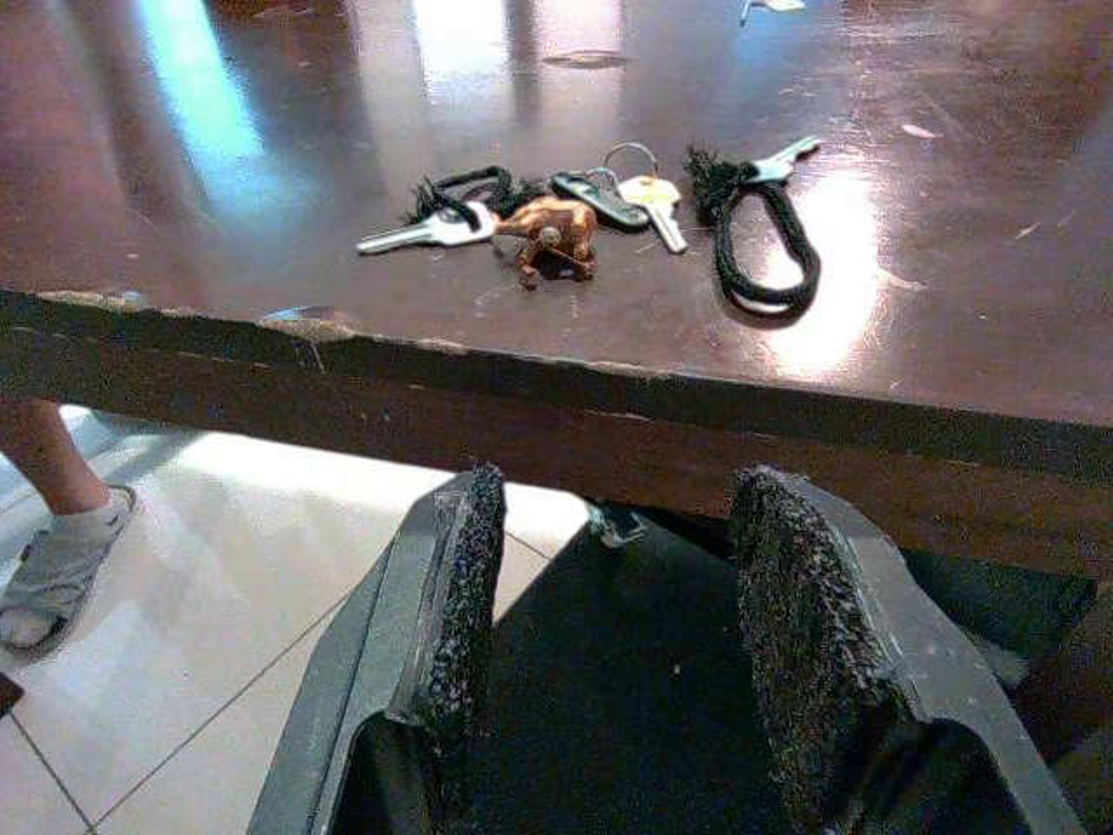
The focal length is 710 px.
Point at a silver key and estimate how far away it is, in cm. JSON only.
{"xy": [442, 230], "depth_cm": 24.4}
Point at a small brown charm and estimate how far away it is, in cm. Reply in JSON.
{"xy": [559, 227], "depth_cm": 22.3}
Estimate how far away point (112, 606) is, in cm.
101.5
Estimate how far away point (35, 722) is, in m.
0.900
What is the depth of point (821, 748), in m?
0.077
